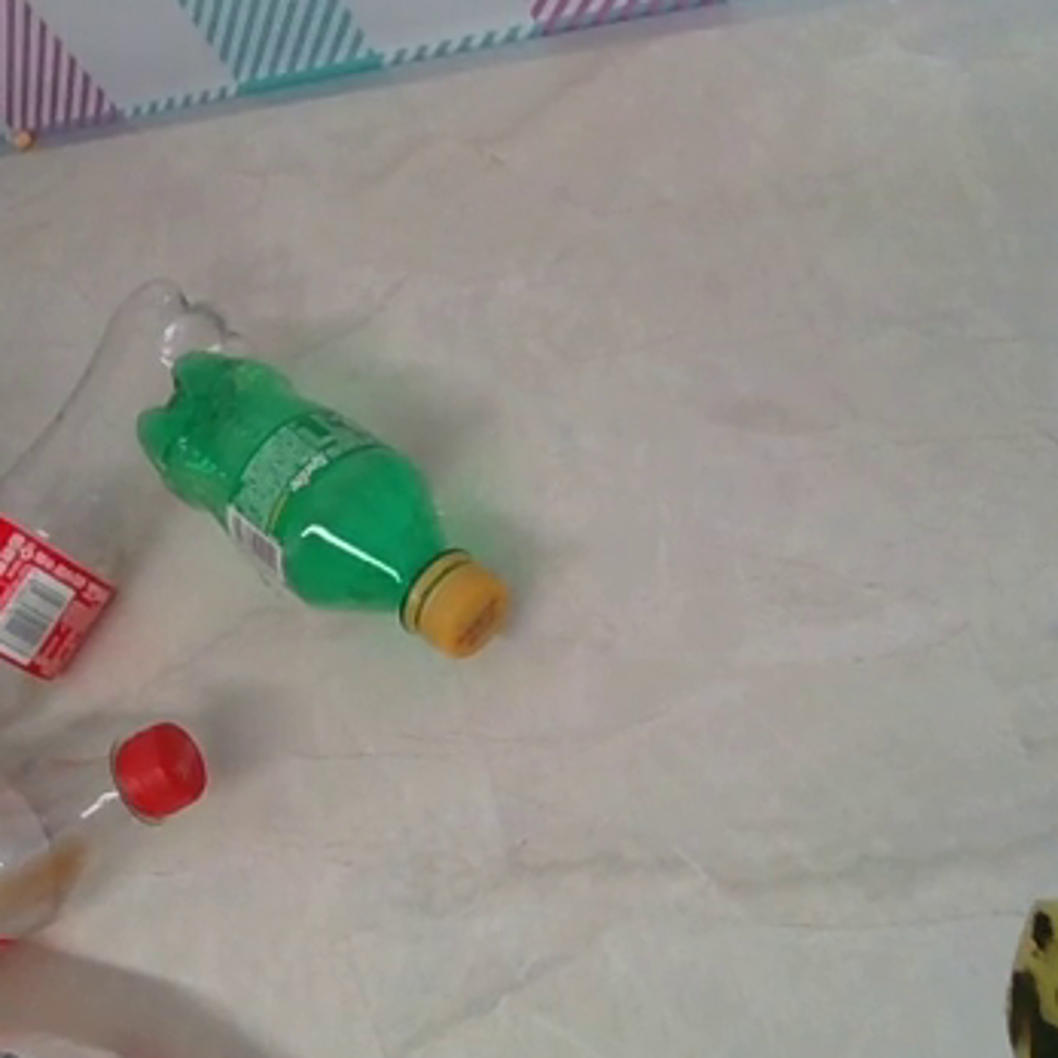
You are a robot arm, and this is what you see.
[INFO] the green bottle aperture needed: 0.058 m.
